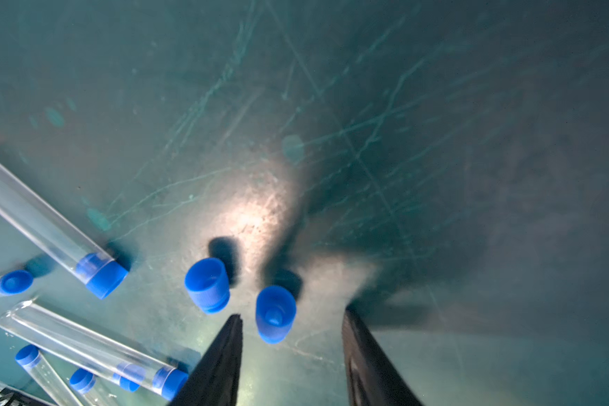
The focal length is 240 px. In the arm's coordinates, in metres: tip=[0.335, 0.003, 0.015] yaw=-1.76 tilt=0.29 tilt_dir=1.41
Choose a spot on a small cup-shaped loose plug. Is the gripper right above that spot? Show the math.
Small cup-shaped loose plug: at (275, 314)
Where the gripper would land: (289, 330)
Offset right in the image ≈ -0.004 m
Offset up in the image ≈ 0.012 m
Image right, in the arm's axes = (cos(yaw), sin(yaw)) = (cos(-1.76), sin(-1.76)) = (-0.188, -0.982)
Image up, in the arm's axes = (-sin(yaw), cos(yaw)) = (0.982, -0.188)
Move = offset right * image right + offset up * image up = -0.004 * (-0.188, -0.982) + 0.012 * (0.982, -0.188) = (0.013, 0.002) m
New position = tip + move = (0.335, 0.003) + (0.013, 0.002) = (0.348, 0.005) m
Distance to move = sqrt(0.013^2 + 0.002^2) = 0.013 m
Lined up (within 0.02 m)? 0.013 < 0.02, so yes
